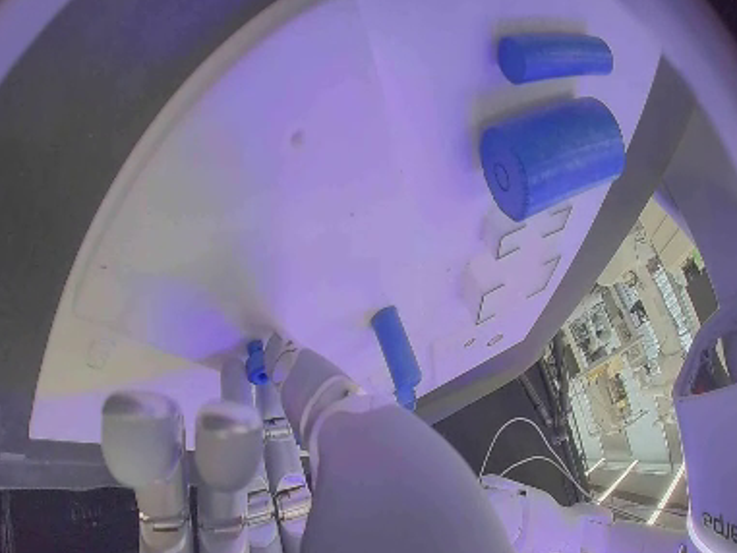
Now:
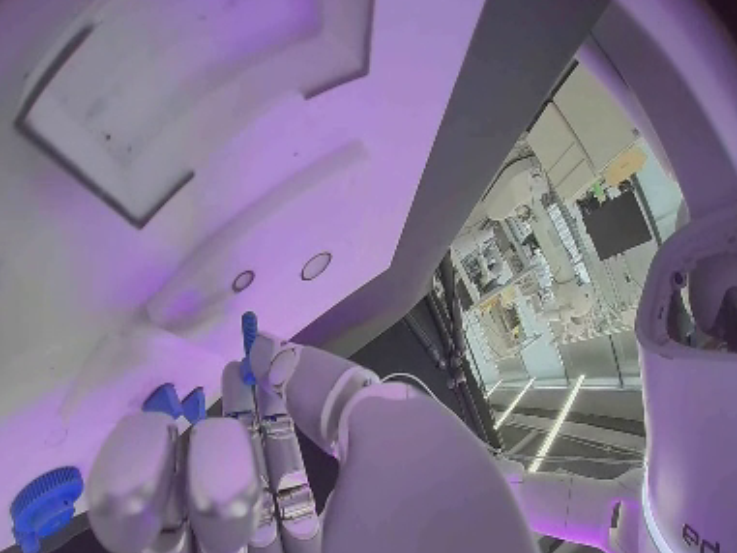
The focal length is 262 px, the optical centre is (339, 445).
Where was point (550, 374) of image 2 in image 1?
[654, 457]
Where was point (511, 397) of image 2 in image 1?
[613, 478]
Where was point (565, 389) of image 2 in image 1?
[667, 475]
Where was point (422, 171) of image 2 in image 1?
[549, 292]
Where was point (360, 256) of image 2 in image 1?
[510, 333]
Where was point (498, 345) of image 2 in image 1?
[603, 418]
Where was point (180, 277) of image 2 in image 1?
[451, 333]
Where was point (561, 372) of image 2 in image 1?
[665, 455]
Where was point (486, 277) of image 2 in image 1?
[594, 344]
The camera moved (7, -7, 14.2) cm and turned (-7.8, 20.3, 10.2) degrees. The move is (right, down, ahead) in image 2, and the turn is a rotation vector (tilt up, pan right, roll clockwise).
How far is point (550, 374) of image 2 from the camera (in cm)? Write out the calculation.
Same point in image 1: (654, 457)
Lens distortion: too large to triangulate
Depth ≈ 332.6 cm
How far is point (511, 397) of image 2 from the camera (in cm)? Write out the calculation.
Same point in image 1: (613, 478)
Lens distortion: too large to triangulate
Depth ≈ 366.8 cm
